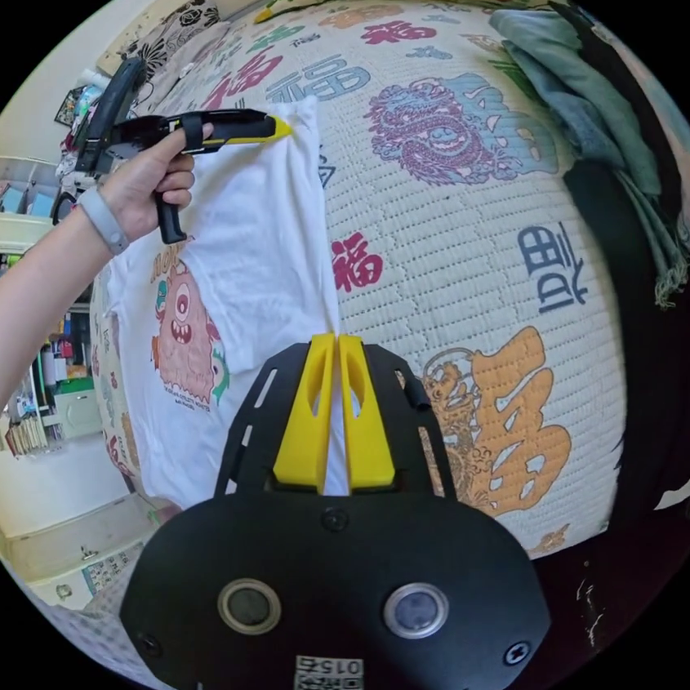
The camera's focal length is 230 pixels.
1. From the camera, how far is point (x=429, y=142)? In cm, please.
Estimated at 14.8 cm.
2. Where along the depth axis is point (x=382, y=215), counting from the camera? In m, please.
About 0.168 m from the camera.
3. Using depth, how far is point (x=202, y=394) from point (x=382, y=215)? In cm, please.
roughly 28.0 cm
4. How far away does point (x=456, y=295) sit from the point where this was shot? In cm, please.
15.4 cm from the camera.
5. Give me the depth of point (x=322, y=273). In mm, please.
188 mm from the camera.
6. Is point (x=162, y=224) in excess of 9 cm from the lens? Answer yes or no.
Yes
